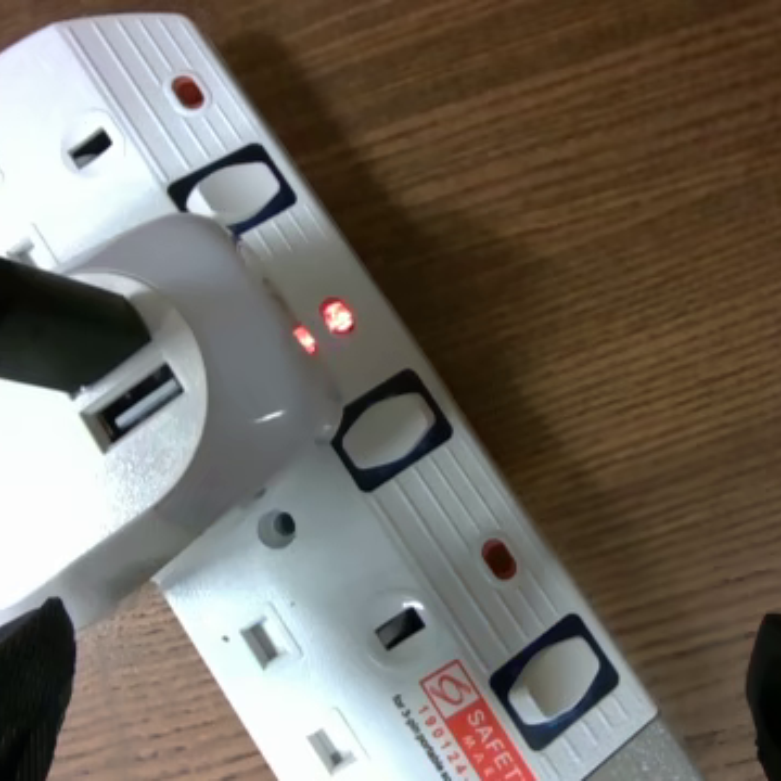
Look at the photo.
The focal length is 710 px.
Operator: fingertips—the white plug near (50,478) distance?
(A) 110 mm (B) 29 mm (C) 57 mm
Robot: (C) 57 mm
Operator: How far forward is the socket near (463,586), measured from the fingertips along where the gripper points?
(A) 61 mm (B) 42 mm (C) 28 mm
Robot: (C) 28 mm
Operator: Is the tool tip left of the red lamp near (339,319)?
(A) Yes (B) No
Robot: (B) No
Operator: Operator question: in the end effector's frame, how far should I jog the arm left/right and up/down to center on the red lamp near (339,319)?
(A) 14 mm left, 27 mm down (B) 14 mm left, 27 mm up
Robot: (B) 14 mm left, 27 mm up
